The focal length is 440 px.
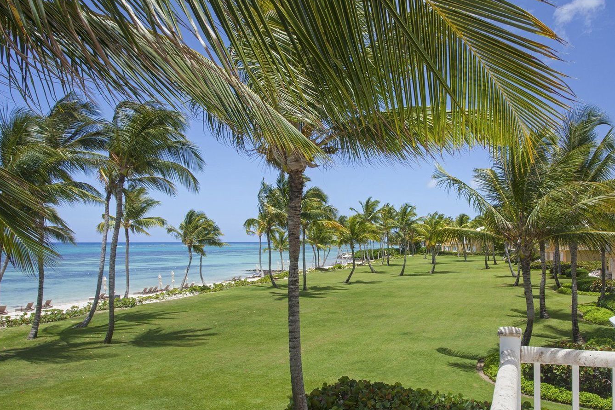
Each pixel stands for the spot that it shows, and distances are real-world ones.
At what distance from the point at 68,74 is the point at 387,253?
54.5 m

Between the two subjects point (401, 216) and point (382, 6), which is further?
point (401, 216)

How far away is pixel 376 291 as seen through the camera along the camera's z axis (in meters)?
25.8

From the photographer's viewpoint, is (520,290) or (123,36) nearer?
(123,36)

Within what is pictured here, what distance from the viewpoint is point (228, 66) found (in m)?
1.32

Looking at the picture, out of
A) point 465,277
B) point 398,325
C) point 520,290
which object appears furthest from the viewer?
point 465,277

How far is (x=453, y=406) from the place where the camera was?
6.03 metres

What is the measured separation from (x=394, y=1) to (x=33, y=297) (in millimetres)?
43344

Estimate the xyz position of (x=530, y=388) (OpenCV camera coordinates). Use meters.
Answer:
(4.61, 3.80, 8.29)

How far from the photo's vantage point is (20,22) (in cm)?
121

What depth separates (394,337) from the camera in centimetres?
1429

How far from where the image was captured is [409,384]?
375 inches

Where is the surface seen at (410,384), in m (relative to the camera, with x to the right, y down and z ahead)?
(2.34, 4.08, 9.45)

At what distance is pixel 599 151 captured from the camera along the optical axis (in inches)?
640

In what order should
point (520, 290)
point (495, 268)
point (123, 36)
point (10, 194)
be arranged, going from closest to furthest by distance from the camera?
point (123, 36) < point (10, 194) < point (520, 290) < point (495, 268)

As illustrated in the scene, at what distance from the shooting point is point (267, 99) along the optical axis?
268 cm

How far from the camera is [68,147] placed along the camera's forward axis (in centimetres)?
1525

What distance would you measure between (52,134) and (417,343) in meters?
13.2

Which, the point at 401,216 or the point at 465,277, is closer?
the point at 465,277

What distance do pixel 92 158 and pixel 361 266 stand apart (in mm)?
37835

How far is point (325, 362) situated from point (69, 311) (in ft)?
57.5

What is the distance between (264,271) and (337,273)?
11.2 metres

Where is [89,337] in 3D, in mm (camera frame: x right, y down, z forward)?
(-7283, 4567, 15811)
